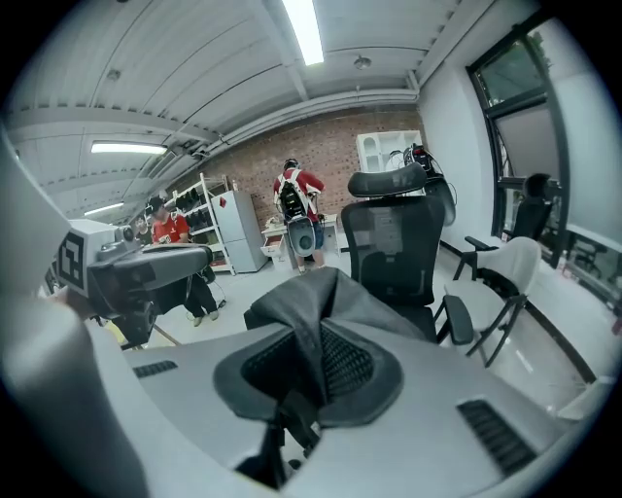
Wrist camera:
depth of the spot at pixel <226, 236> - 2.38 meters
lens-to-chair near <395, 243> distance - 0.68 meters
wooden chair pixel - no wooden chair in view
